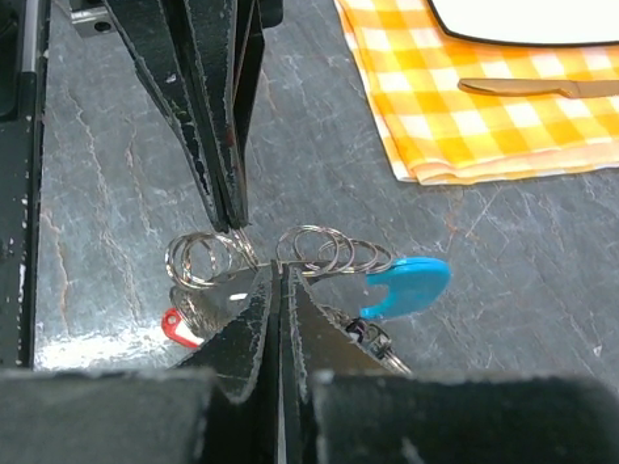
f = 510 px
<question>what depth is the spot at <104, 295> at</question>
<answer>333 mm</answer>
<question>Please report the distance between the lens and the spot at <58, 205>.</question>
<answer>356 mm</answer>
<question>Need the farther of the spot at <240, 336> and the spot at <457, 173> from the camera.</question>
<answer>The spot at <457, 173></answer>
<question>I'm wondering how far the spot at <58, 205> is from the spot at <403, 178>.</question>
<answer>255 mm</answer>
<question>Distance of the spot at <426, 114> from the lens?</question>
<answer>427 mm</answer>
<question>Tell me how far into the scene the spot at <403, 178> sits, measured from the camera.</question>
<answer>397 mm</answer>
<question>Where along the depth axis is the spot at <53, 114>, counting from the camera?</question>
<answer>390 mm</answer>
